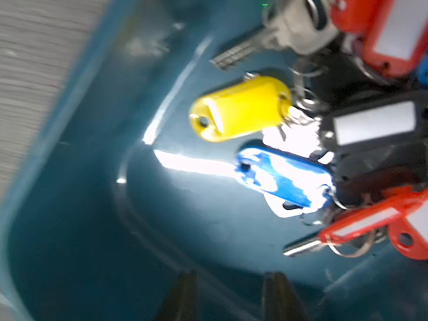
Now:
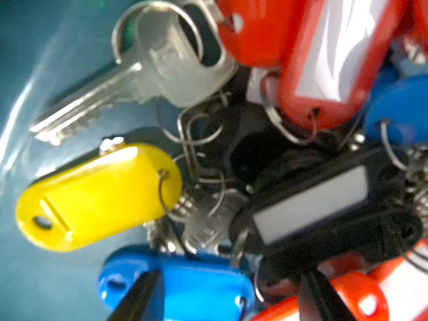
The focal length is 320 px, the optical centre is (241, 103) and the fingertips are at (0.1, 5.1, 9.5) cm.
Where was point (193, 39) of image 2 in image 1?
[312, 13]
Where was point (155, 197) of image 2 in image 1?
[275, 112]
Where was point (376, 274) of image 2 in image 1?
[423, 193]
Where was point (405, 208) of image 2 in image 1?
out of view
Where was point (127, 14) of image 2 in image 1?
out of view
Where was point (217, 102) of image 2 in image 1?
[322, 56]
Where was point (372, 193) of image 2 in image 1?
[418, 124]
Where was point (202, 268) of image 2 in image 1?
[300, 162]
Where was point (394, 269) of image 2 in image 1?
out of view
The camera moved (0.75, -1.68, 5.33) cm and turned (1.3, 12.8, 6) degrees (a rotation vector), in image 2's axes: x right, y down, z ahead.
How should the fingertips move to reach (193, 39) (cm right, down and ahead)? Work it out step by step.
In image 1: (312, 13)
Lens distortion: small
Without the rotation = (312, 13) rotated by (-1.3, -12.8, -6) degrees = (230, 20)
Parallax in x = 230 - 193 = 37 px
Pixels from centre = 230 - 241 = -11 px
Depth = (focal length · move right - pixels from centre · move ahead) / parallax = (320 · 0.75 - (-11) · 5.33) / 37 = (240 - (-58.63)) / 37 = 298.63 / 37 = 8.1 cm
Right of the camera = (x - centre x) · depth / focal length = (193 - 241) · 8.1 / 320 = -1.2 cm
Down from the camera = (y - centre y) · depth / focal length = (39 - 103) · 8.1 / 320 = -1.6 cm
From the fingertips = (right, down, depth) - fingertips = (-1.2, -1.6, 8.1) - (0.1, 5.1, 9.5) = (-1.3, -6.7, -1.4) cm
If I closed now, would that point be between the fingertips? no
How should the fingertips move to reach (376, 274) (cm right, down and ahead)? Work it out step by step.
In image 1: (423, 193)
Lens distortion: small
Without the rotation = (423, 193) rotated by (-1.3, -12.8, -6) degrees = (346, 178)
Parallax in y = 178 - 274 = -96 px
Pixels from centre = 178 - 103 = 75 px
Depth = (focal length · move down - pixels from centre · move ahead) / parallax = (320 · (-1.68) - 75 · 5.33) / (-96) = (-537.6 - 399.75) / (-96) = -937.35 / (-96) = 9.8 cm
Right of the camera ≈ 4.2 cm
Down from the camera ≈ 4.9 cm
From the fingertips = (right, down, depth) - fingertips = (4.2, 4.9, 9.8) - (0.1, 5.1, 9.5) = (4.1, -0.2, 0.3) cm
If I closed now, would that point be between the fingertips? maybe
